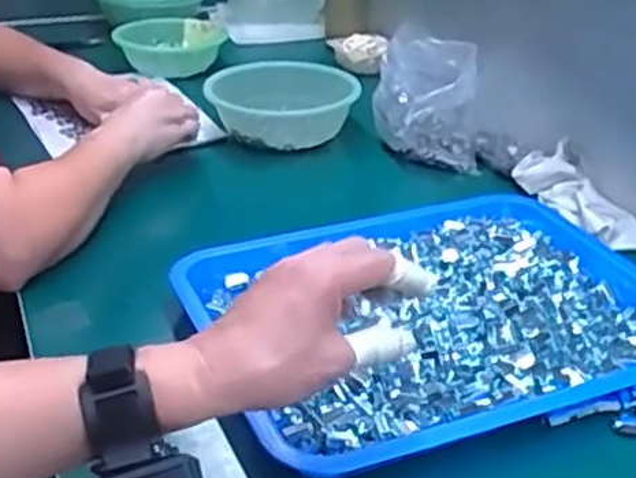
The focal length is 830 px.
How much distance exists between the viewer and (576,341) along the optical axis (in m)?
0.654

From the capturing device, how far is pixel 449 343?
645mm

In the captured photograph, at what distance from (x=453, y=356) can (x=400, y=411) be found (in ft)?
0.250

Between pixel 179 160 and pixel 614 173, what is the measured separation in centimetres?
49.4

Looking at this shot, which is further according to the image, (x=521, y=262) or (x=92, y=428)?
(x=521, y=262)

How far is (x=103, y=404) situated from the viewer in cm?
41.8

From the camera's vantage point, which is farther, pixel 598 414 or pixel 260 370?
pixel 598 414

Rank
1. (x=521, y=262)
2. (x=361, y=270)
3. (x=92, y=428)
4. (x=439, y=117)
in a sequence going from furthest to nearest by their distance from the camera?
(x=439, y=117) > (x=521, y=262) > (x=361, y=270) > (x=92, y=428)

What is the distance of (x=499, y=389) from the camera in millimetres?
609

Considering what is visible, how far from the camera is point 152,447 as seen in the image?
0.435 m

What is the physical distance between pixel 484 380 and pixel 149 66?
0.813 metres

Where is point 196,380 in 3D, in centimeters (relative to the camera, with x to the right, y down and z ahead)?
(-6.4, 7.5, 43.4)

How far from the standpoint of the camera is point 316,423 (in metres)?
0.566

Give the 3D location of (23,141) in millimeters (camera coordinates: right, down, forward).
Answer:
(-407, -131, 1184)

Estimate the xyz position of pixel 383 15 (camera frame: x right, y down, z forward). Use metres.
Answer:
(0.101, -0.334, 1.321)

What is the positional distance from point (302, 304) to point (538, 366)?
253mm

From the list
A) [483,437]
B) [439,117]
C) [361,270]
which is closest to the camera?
[361,270]

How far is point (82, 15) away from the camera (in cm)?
148.2

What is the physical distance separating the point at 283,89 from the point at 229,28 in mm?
354

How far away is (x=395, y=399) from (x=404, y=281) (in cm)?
12.4

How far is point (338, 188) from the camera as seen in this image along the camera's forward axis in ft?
3.343

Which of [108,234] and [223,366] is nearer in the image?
[223,366]

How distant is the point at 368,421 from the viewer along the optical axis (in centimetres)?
56.9
